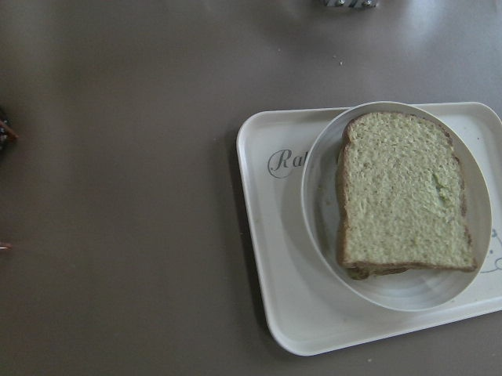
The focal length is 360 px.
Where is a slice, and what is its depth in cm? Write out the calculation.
Position in the image: (400, 182)
Opposite edges: (396, 113), (407, 268)
Size in the image = sqrt((407 - 396)**2 + (268 - 113)**2) = 155 px
Physical size ~ 14.0 cm
Depth = focal length * physical size / size in the image = 360 * 14.0 / 155 = 32.5 cm
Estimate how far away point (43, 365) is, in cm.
27.6
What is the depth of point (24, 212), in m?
0.293
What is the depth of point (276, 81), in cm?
36.7
